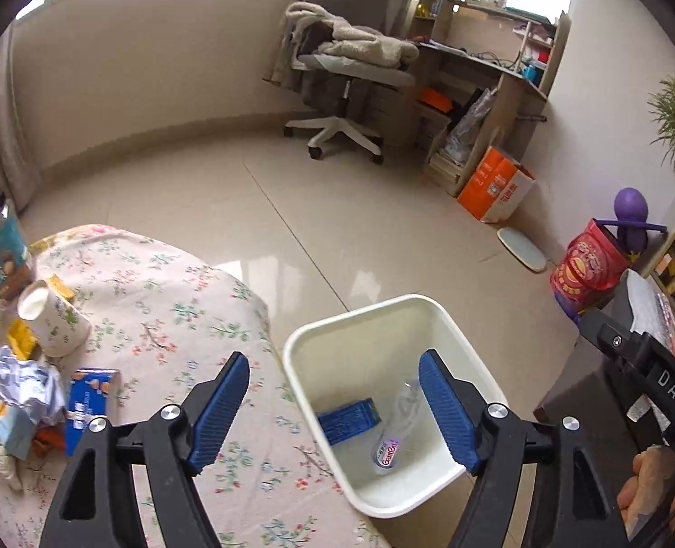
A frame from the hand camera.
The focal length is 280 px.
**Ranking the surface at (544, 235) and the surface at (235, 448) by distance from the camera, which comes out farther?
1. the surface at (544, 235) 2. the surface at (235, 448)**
1

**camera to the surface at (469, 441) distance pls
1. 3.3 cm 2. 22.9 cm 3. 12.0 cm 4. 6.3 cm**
4

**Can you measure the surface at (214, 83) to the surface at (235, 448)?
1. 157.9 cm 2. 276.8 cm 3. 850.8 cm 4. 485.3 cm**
1

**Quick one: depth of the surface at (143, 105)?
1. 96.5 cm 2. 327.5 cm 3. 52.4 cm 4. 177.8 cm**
1

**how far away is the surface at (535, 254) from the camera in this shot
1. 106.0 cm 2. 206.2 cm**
1

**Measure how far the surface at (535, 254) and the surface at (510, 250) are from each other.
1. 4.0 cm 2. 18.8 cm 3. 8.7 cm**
2

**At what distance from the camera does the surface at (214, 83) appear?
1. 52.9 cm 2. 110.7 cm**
2

